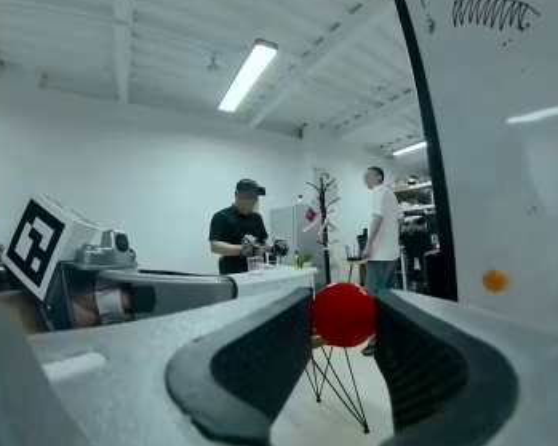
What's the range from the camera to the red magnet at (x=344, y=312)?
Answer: Around 0.4 ft.
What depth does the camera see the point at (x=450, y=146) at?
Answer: Around 0.8 ft.
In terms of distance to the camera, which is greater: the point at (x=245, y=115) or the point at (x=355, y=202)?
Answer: The point at (x=355, y=202).
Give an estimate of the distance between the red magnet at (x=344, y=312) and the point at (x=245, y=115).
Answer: Around 12.1 ft.
